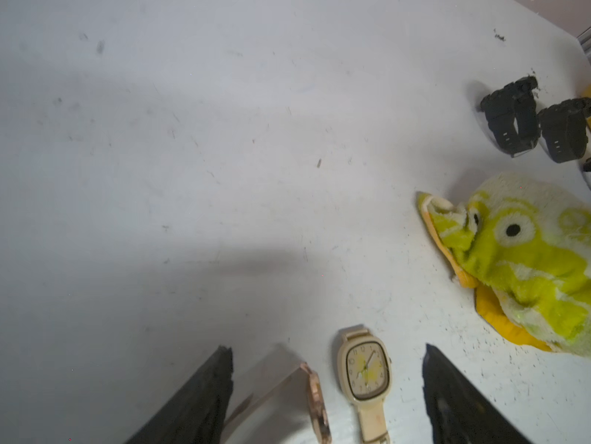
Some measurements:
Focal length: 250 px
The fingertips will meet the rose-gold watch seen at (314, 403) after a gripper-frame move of 5 millimetres to the left, 41 millimetres down and 7 millimetres forward.
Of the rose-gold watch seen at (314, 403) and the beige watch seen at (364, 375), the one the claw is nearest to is the rose-gold watch.
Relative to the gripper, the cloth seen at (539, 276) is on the right.
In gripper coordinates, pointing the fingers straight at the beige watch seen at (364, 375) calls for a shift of 24 millimetres to the right and 61 millimetres down.
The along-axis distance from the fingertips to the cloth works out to 66 millimetres.
